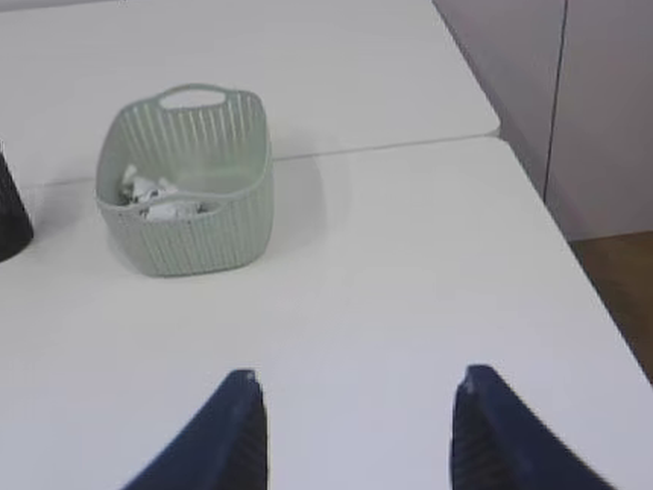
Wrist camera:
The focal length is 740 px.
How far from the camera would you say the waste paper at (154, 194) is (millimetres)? 720 millimetres.
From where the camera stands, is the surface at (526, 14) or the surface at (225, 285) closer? The surface at (225, 285).
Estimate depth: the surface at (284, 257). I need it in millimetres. 705 millimetres.
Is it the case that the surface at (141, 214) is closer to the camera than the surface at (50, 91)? Yep.
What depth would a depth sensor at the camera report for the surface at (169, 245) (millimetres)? 660 millimetres.
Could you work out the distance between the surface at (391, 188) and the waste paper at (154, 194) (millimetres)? 240 millimetres.
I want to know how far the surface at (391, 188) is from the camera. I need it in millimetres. 779 millimetres.
